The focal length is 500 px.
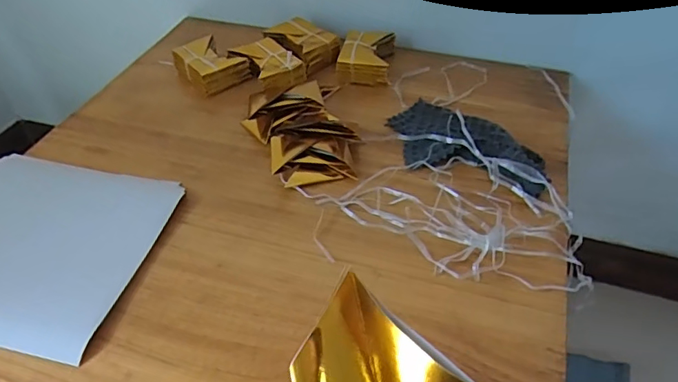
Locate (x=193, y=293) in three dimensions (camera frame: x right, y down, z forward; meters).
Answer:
(-0.145, 0.102, 0.497)

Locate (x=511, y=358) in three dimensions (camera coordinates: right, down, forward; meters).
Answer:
(0.150, 0.146, 0.436)

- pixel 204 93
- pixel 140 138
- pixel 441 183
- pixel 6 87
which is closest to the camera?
pixel 441 183

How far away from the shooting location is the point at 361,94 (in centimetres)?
72.6

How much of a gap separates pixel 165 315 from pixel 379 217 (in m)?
0.241

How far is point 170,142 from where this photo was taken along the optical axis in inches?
25.59

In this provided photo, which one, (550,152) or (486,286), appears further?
(550,152)

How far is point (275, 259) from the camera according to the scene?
1.715 ft

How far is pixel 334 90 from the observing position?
73.9 centimetres

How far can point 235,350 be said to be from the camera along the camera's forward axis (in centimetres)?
45.1

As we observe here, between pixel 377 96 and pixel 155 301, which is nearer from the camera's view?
pixel 155 301

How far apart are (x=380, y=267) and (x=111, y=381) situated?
0.868ft

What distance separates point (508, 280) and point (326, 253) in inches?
7.17

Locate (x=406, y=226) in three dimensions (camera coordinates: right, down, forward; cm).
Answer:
(7.4, 3.8, 54.3)

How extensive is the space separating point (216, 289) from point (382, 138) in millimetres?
287

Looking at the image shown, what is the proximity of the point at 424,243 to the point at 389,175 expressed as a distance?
0.110 m

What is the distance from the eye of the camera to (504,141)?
613mm

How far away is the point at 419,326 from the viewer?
0.460m

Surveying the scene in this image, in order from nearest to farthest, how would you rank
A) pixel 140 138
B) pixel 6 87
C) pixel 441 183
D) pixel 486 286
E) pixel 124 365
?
1. pixel 124 365
2. pixel 486 286
3. pixel 441 183
4. pixel 140 138
5. pixel 6 87

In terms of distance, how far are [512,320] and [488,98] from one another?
0.356 m

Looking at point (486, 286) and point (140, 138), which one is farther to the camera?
point (140, 138)

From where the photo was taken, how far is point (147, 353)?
1.473 feet

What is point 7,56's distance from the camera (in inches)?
46.60
